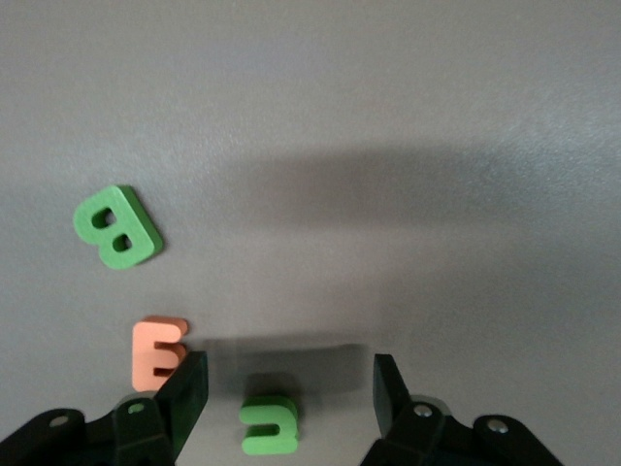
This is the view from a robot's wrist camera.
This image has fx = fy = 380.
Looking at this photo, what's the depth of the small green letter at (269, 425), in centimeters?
16.6 cm
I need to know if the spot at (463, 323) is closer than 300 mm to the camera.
Yes
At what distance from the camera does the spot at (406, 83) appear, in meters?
0.146 m
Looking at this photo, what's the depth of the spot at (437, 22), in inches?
5.6 in
